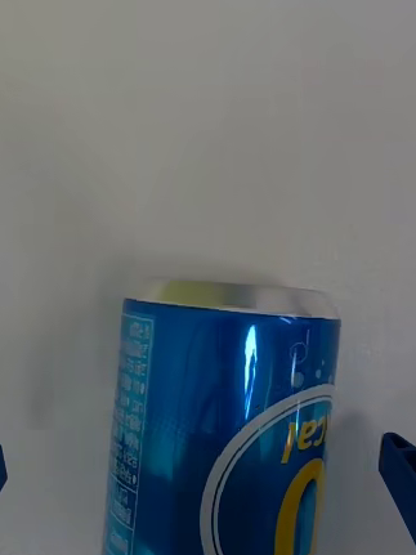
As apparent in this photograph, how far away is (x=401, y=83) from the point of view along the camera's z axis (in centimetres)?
15.0

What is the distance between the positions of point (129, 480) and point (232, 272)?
2.59 inches

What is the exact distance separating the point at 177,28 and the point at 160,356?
0.100m

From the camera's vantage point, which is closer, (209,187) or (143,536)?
(143,536)

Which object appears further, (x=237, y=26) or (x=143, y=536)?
(x=237, y=26)

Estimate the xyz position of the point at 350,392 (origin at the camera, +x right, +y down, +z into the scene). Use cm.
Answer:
(4.1, 3.3, 14.6)

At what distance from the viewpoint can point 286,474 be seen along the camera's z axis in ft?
0.338

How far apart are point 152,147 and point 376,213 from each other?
2.66 inches

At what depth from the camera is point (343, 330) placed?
146mm

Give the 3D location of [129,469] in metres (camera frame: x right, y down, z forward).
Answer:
(-0.017, 0.042, 0.107)

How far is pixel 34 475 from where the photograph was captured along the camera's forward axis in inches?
5.71

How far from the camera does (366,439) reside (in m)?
0.145

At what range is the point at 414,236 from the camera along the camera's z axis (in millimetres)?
147

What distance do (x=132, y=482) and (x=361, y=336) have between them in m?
0.078

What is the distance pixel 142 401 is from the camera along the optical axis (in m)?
0.106

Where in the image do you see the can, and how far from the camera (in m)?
[227,500], 0.100 m

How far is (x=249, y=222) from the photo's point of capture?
148mm
